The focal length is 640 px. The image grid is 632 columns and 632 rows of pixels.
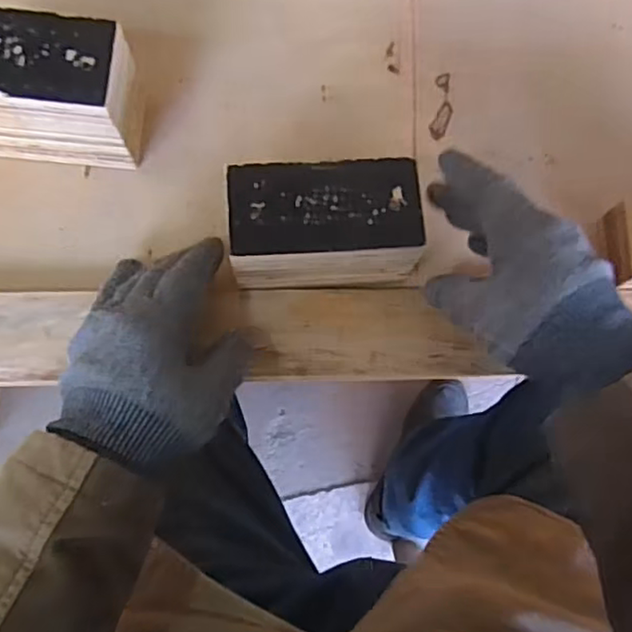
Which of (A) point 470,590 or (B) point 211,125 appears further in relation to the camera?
(B) point 211,125

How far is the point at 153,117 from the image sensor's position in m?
0.48

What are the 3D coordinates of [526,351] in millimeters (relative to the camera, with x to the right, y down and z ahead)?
(112, 18, 334)

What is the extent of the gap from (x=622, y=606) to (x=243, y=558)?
0.881 ft

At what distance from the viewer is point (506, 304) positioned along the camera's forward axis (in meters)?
0.34

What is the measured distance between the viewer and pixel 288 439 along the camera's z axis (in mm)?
1051

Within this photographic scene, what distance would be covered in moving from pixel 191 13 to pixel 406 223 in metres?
0.26

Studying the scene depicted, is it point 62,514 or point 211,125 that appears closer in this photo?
point 62,514

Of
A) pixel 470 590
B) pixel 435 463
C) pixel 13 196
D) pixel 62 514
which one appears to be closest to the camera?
pixel 62 514

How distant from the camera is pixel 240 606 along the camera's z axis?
1.303ft

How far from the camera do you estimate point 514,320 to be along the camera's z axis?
0.34 m

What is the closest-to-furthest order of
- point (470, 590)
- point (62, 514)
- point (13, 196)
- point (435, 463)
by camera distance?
1. point (62, 514)
2. point (470, 590)
3. point (13, 196)
4. point (435, 463)

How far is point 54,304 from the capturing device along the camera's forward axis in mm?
427

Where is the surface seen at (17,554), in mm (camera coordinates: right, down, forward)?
(-138, 110, 299)

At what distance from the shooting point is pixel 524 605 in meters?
0.42

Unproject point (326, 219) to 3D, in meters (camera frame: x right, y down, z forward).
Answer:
(0.007, -0.058, 0.382)

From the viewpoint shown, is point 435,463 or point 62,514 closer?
point 62,514

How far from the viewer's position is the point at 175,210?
46.7cm

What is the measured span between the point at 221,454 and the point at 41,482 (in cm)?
21.5

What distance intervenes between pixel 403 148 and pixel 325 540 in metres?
0.71

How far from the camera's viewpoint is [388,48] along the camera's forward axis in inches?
19.75

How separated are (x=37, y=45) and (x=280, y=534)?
0.40m

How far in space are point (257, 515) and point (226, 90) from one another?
338 millimetres
